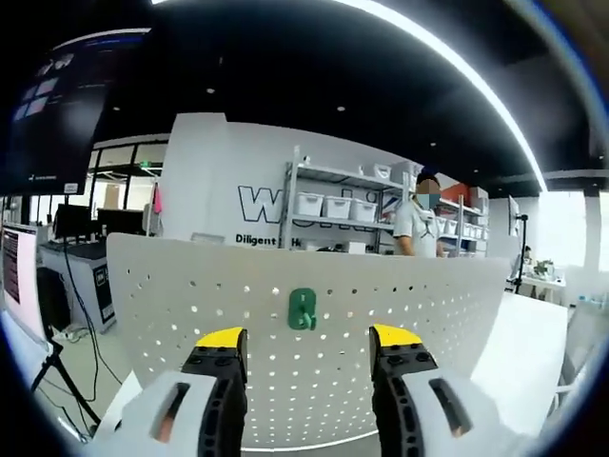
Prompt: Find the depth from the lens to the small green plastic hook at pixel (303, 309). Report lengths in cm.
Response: 18.2

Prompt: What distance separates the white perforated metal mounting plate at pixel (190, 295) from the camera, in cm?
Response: 16.0

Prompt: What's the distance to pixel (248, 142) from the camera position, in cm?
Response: 251.1

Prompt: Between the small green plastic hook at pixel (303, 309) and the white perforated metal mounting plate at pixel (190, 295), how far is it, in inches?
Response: 4.3

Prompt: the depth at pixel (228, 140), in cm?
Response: 242.3

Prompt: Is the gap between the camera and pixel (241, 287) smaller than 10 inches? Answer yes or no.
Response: Yes.

